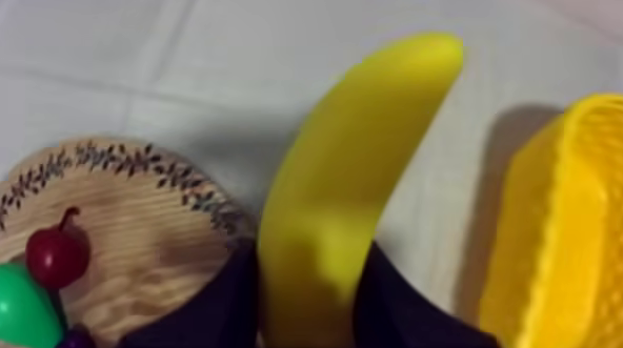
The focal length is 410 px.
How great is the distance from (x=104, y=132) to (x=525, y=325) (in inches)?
12.76

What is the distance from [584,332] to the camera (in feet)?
0.968

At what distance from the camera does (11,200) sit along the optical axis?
278mm

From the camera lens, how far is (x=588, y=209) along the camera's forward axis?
0.313m

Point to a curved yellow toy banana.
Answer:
(358,158)

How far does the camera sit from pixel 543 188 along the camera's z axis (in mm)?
214

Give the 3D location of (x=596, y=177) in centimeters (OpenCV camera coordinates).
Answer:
(26.5, 0.2, 31.4)

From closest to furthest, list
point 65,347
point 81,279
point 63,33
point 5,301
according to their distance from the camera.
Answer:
point 5,301 < point 65,347 < point 81,279 < point 63,33

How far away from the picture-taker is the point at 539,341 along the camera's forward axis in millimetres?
293

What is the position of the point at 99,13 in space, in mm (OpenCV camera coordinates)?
(-191, -145, 311)

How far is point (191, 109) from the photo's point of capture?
1.000ft

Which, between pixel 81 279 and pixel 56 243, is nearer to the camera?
pixel 56 243

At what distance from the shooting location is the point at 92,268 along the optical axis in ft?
0.923

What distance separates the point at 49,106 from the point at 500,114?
388 millimetres

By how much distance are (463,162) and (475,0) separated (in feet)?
0.523

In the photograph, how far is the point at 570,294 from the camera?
0.300m

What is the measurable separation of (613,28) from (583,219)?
0.761ft

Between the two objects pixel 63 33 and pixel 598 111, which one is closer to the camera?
pixel 598 111
